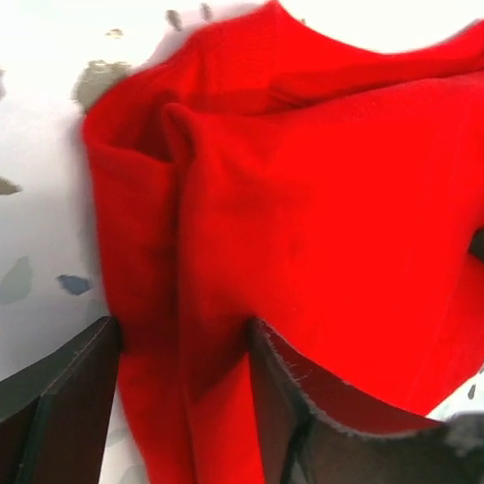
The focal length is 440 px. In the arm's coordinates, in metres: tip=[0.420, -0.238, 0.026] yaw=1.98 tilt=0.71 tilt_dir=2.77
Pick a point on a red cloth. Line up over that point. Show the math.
Red cloth: pixel (300, 179)
Where the gripper would land: (182, 324)
Offset right in the picture ≈ 0.034 m
Offset up in the picture ≈ 0.048 m
Picture right, in the arm's axes = (cos(yaw), sin(yaw)) = (cos(1.98), sin(1.98)) = (-0.398, 0.917)
Picture up, in the arm's axes = (-sin(yaw), cos(yaw)) = (-0.917, -0.398)
Move = offset right · picture right + offset up · picture up = 0.034 · (-0.398, 0.917) + 0.048 · (-0.917, -0.398) = (-0.058, 0.012) m
Goal = tip + move = (0.420, -0.238) + (-0.058, 0.012) = (0.362, -0.226) m
Distance to move = √((-0.058)² + 0.012²) = 0.059 m
Already lined up (within 0.02 m)? 0.059 ≥ 0.02, so no
